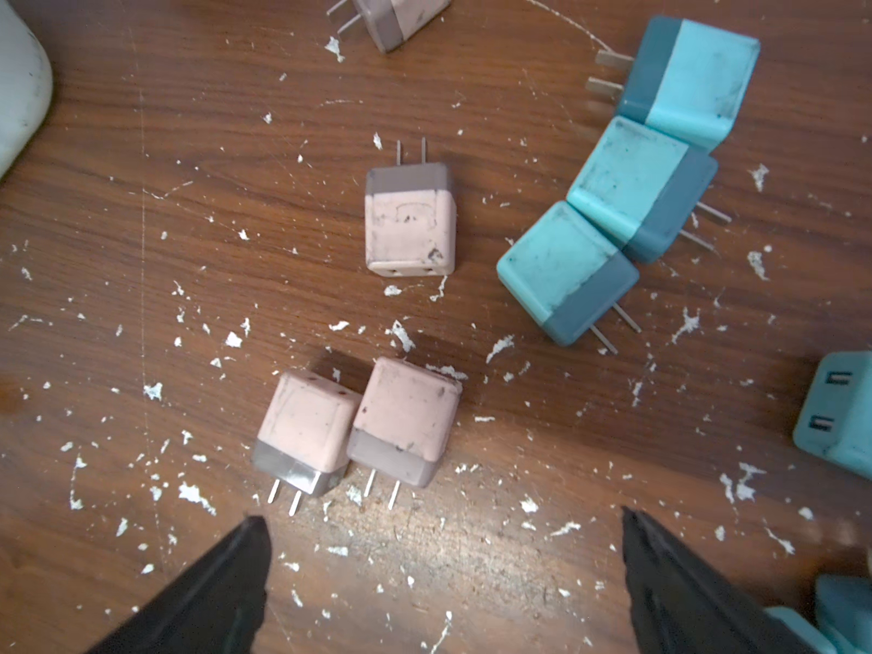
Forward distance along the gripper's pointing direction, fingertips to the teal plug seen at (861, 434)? Something like 1.6 in.
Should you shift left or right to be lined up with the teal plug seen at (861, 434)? Easy: right.
